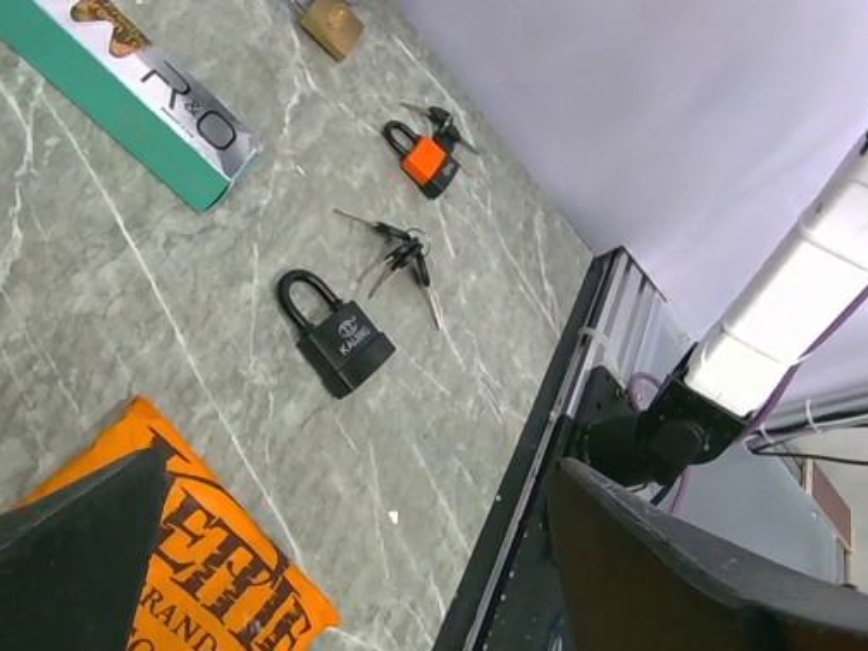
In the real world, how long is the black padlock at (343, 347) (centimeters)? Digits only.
8.7

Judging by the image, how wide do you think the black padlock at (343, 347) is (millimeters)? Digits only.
49

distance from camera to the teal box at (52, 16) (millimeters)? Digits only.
366

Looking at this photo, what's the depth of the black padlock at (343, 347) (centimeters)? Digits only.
44.5

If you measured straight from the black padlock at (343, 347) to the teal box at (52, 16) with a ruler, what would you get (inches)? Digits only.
9.8

